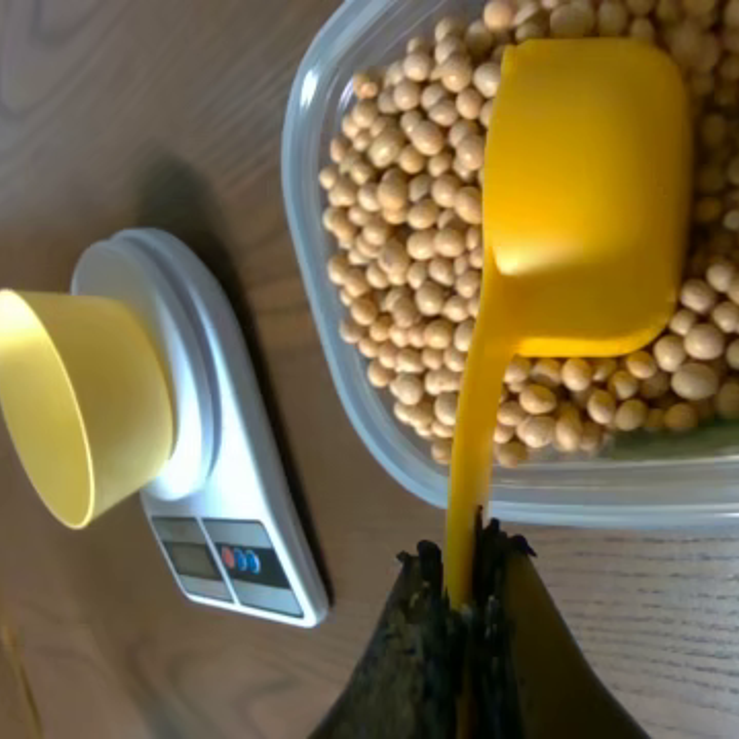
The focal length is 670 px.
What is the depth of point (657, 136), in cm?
11.0
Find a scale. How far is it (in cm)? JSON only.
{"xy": [216, 501], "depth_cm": 35.1}
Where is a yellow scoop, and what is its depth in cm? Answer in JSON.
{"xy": [586, 165], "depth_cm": 10.9}
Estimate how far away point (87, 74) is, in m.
0.388
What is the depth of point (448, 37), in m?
0.138
